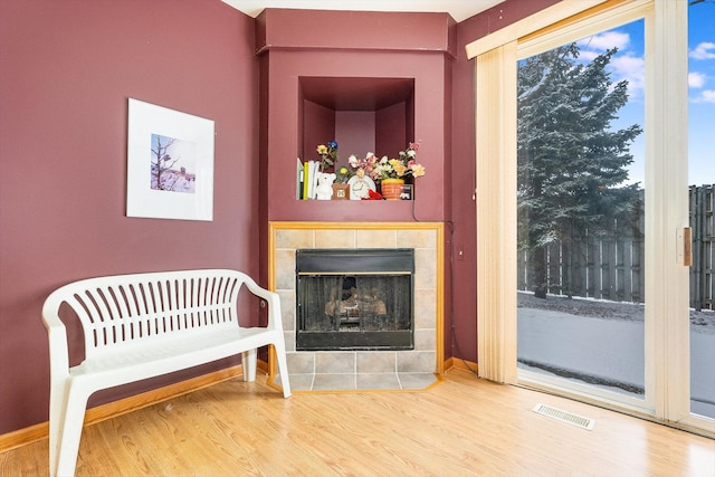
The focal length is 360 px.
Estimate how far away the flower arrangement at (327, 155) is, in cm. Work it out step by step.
Edge pixels: (330, 140), (330, 171)
Real span ≈ 25.5 cm
Apparent span = 171 - 140 = 31 px
Distance from the camera = focal length * real span / apparent span = 360 * 25.5 / 31 = 296.1 cm
